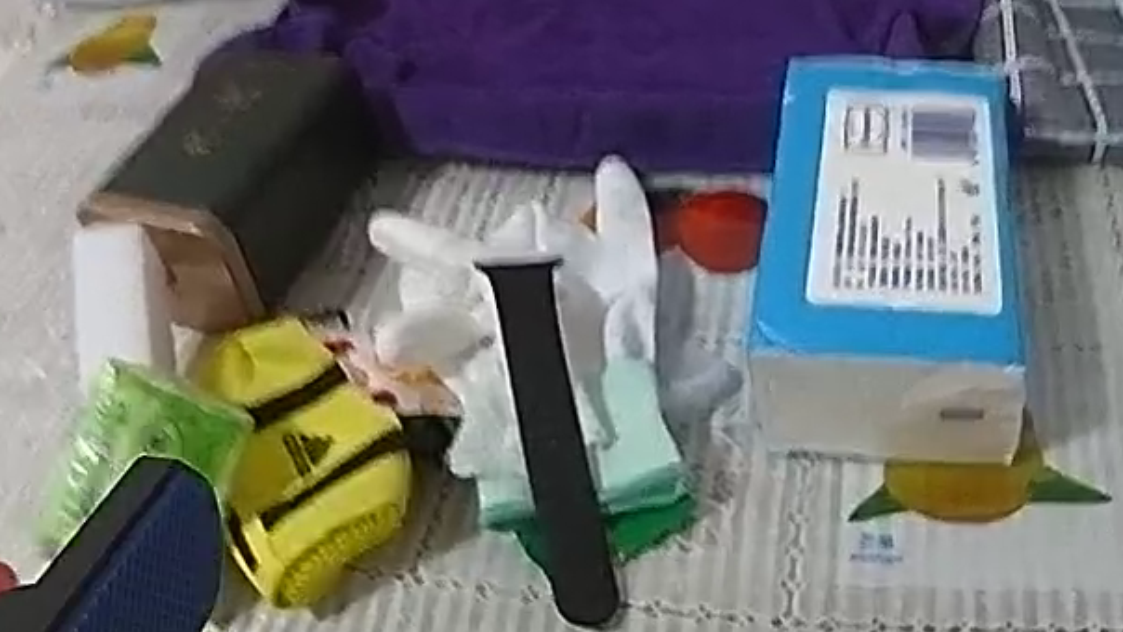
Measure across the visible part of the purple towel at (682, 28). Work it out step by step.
Actual span ≈ 35.7 cm
Edge pixels: (284, 8), (970, 44)
Span in pixels = √((970 − 284)² + (44 − 8)²) = 687 px
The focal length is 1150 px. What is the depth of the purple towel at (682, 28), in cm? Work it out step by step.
Distance from the camera = focal length × actual span ÷ span in pixels = 1150 × 35.7 ÷ 687 = 59.8 cm
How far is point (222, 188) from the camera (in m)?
0.42
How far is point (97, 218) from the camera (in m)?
0.42
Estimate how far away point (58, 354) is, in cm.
44.1
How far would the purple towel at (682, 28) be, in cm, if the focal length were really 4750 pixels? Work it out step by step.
Distance from the camera = focal length × actual span ÷ span in pixels = 4750 × 35.7 ÷ 687 = 246.8 cm
